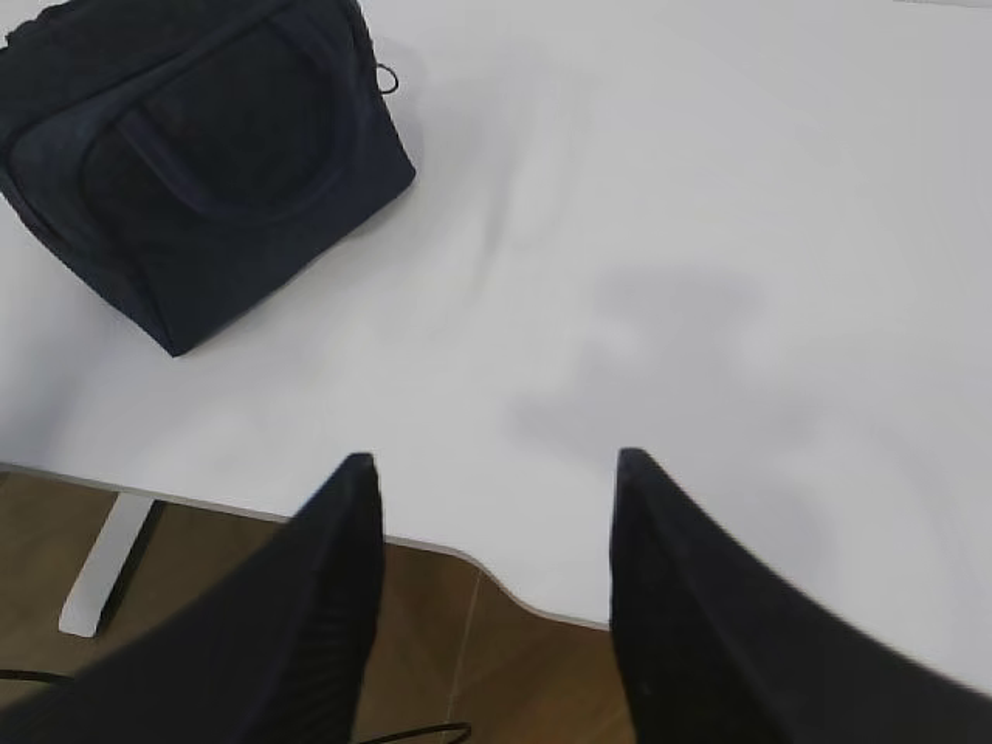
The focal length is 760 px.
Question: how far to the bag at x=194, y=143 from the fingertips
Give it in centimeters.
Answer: roughly 37.3 centimeters

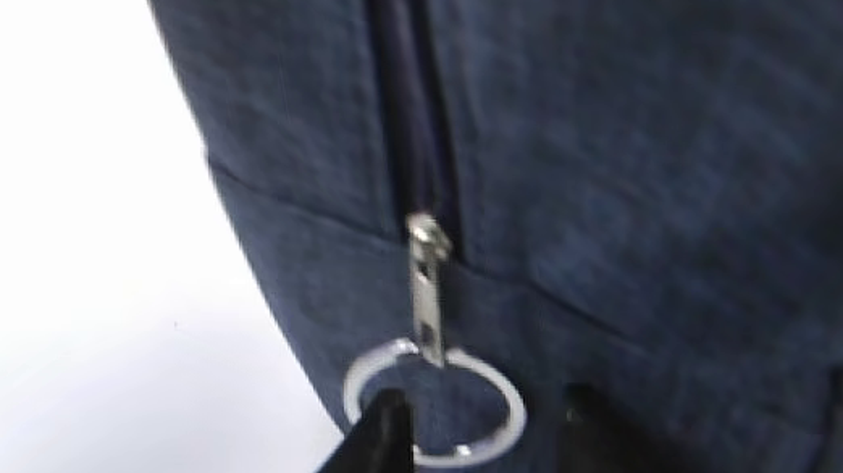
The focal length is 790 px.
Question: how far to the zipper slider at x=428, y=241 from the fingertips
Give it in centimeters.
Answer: roughly 3.4 centimeters

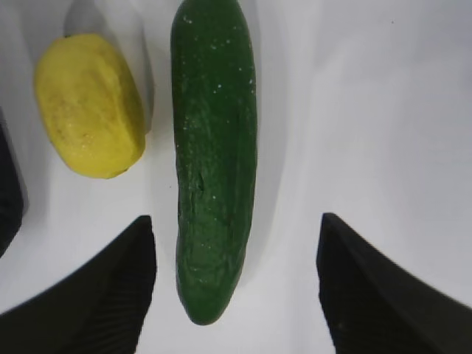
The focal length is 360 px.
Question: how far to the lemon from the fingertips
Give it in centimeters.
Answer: roughly 9.9 centimeters

